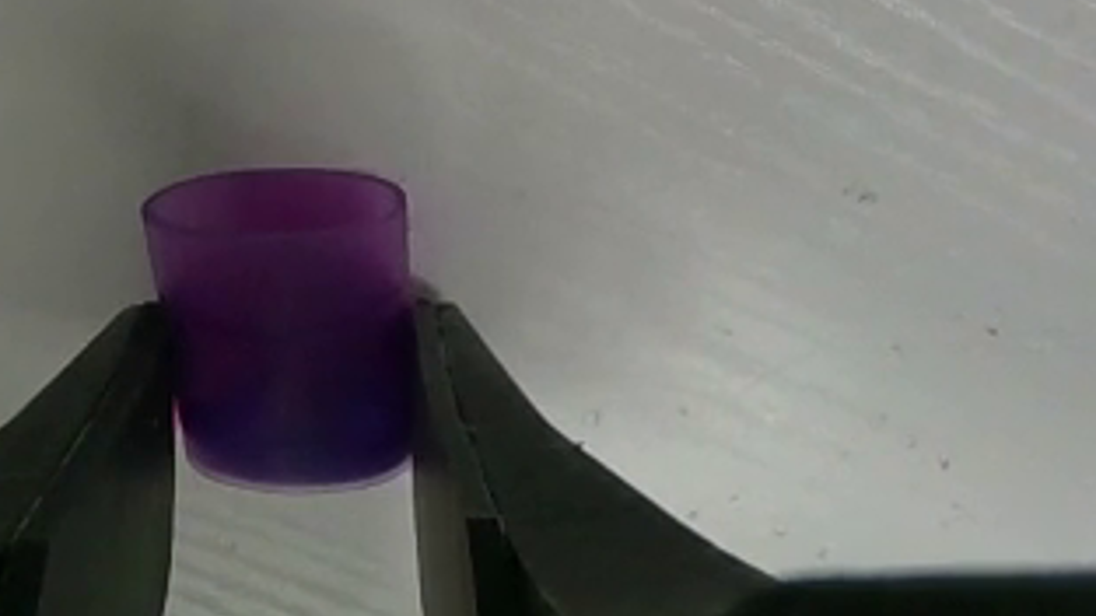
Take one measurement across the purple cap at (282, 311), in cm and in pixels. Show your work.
Physical size ≈ 3.3 cm
Opposite edges: (271, 168), (297, 488)
Size in pixels = √((297 - 271)² + (488 - 168)²) = 321 px
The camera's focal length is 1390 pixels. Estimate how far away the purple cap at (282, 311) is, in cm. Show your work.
Depth = focal length · physical size / size in pixels = 1390 · 3.3 / 321 = 14.3 cm
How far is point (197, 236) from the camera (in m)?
0.136
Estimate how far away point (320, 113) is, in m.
0.144
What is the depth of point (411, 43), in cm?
13.9
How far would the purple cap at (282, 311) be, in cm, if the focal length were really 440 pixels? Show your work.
Depth = focal length · physical size / size in pixels = 440 · 3.3 / 321 = 4.5 cm
